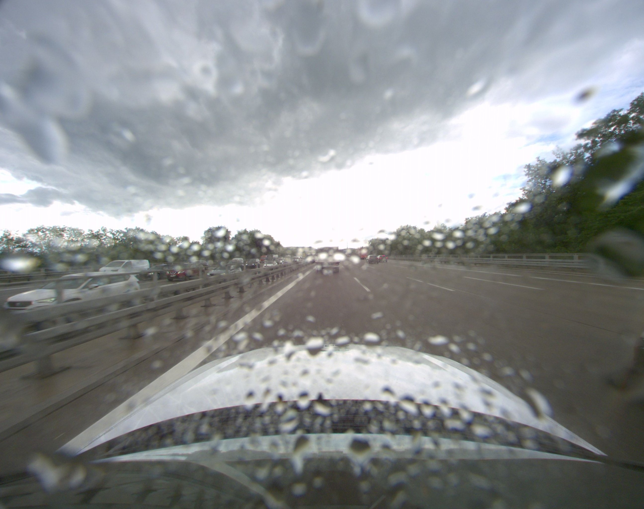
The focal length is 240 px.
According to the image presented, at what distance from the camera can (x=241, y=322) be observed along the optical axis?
18.0 ft

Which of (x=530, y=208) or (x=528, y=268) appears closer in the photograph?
(x=528, y=268)

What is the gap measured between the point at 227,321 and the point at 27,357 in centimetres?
308

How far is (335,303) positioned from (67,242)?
311ft

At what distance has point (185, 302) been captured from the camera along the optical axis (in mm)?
5457

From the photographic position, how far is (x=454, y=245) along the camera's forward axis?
7153 centimetres

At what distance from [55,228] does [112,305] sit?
103m

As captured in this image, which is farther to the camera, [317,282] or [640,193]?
[640,193]

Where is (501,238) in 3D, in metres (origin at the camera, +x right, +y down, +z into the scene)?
(22.46, -1.81, 30.95)

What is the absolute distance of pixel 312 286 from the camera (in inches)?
466

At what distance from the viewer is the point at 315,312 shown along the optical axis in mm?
6406

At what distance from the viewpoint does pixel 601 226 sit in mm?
19181

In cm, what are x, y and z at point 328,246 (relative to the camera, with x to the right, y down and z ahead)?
(17, -60, 2155)

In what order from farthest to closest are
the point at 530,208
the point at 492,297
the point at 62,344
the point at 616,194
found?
the point at 530,208 > the point at 616,194 > the point at 492,297 > the point at 62,344

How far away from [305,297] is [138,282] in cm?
911

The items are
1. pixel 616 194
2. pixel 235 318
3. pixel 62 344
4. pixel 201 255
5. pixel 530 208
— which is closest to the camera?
pixel 62 344

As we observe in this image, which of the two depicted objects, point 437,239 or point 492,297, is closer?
point 492,297

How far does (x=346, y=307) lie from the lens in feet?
22.9

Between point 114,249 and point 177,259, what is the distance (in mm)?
15255

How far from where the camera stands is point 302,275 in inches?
738

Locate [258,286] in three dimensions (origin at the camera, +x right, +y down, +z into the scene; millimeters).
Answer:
(-3186, 1545, 11199)

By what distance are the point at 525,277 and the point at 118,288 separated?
2215cm

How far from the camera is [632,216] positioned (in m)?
17.3
